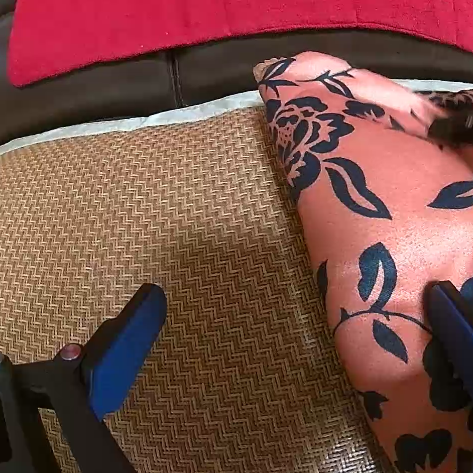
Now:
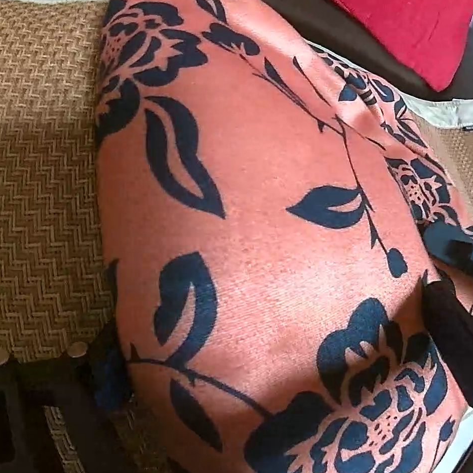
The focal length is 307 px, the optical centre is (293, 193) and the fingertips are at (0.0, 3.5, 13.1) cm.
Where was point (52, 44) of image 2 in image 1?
[222, 146]
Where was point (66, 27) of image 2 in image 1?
[227, 132]
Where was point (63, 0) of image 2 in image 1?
[212, 114]
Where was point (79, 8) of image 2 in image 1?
[230, 116]
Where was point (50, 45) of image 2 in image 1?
[221, 147]
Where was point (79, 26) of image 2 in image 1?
[237, 129]
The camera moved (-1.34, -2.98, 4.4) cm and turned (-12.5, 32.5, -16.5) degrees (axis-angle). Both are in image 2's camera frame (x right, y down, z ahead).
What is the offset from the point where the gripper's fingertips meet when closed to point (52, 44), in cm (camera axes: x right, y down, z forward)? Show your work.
Match in image 1: (222, 146)
Lens distortion: too large to triangulate
Depth ≈ 13.2 cm
Right of the camera ≈ -15.3 cm
Down from the camera ≈ -9.5 cm
Offset = (right, down, depth) - fingertips = (-15.3, -9.5, 13.2) - (0.0, 3.5, 13.1) = (-15.3, -13.0, 0.1) cm
Between the fingers? no
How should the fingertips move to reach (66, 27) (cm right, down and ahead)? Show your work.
Match in image 1: (227, 132)
Lens distortion: too large to triangulate
Depth ≈ 14.2 cm
Right of the camera ≈ -15.3 cm
Down from the camera ≈ -11.2 cm
Offset = (right, down, depth) - fingertips = (-15.3, -11.2, 14.2) - (0.0, 3.5, 13.1) = (-15.3, -14.7, 1.1) cm
Between the fingers? no
